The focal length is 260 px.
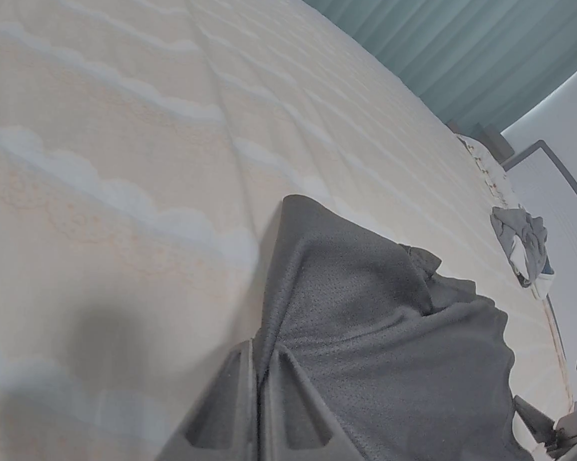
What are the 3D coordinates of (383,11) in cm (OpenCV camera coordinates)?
(55.0, -116.9, 110.1)

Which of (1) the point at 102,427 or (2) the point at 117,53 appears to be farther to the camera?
(2) the point at 117,53

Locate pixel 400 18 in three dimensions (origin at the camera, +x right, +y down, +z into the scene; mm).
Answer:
(651, -1143, 1120)

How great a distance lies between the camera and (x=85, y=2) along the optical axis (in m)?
0.12

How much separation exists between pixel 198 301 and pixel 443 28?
1.80 meters

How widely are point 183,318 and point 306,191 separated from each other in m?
0.12

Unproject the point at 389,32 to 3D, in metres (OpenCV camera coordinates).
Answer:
(0.599, -1.094, 1.193)

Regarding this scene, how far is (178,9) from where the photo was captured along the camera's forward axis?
20.0cm

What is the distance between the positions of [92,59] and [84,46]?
1.7cm

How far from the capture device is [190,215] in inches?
4.39

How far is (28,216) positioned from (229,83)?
0.554 ft

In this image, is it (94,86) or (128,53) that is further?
(128,53)

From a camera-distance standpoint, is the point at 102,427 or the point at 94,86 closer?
the point at 102,427

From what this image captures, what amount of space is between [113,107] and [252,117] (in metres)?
0.10

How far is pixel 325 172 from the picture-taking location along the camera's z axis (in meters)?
0.20

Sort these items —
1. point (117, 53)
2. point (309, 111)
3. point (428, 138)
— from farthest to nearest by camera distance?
point (428, 138), point (309, 111), point (117, 53)

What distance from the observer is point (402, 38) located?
47.58 inches

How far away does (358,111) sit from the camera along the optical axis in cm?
34.3

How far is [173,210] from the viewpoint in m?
0.11

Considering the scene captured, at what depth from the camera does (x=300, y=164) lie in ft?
0.61

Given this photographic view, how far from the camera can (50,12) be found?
0.10 m

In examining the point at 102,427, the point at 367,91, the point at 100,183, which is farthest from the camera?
the point at 367,91

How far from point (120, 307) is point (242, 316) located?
0.160 feet
